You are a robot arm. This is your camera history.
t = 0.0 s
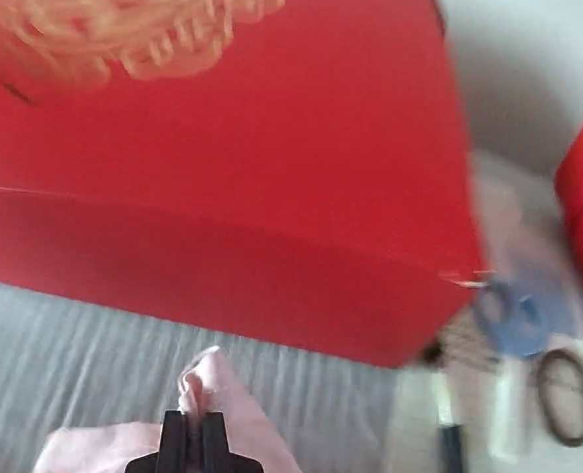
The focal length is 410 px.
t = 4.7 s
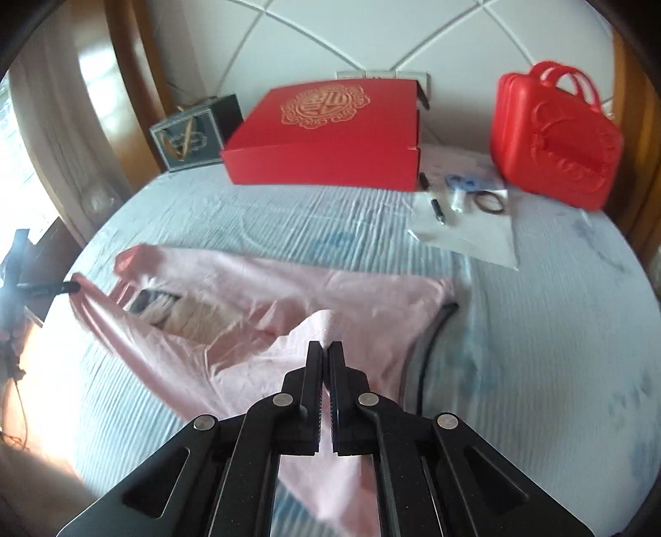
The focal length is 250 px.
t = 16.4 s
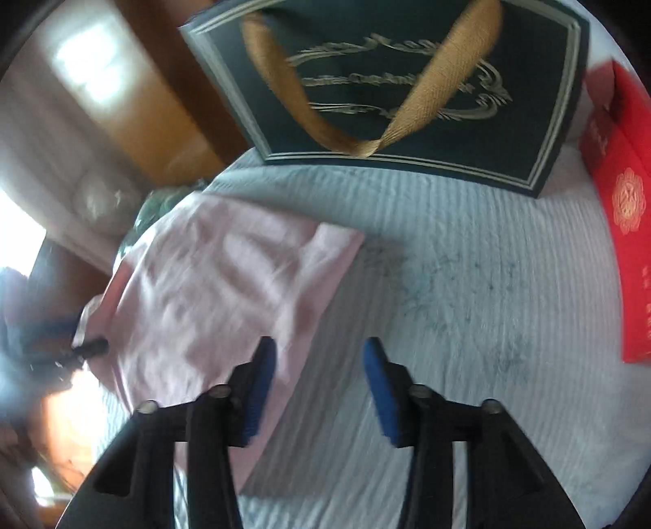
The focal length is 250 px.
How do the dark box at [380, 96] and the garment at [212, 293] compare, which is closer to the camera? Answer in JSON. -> {"value": "dark box"}
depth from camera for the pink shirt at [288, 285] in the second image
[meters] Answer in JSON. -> {"value_m": 0.298}
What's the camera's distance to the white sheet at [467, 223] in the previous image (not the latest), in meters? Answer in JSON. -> {"value_m": 0.339}
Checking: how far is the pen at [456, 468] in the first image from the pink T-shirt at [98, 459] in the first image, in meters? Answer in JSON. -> {"value_m": 0.169}
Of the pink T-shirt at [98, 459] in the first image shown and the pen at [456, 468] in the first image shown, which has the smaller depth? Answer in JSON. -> {"value": "pink T-shirt"}
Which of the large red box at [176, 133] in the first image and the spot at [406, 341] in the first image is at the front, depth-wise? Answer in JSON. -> {"value": "large red box at [176, 133] in the first image"}
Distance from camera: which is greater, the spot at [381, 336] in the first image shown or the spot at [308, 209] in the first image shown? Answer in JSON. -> {"value": "spot at [381, 336] in the first image shown"}
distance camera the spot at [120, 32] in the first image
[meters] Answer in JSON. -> {"value_m": 0.151}
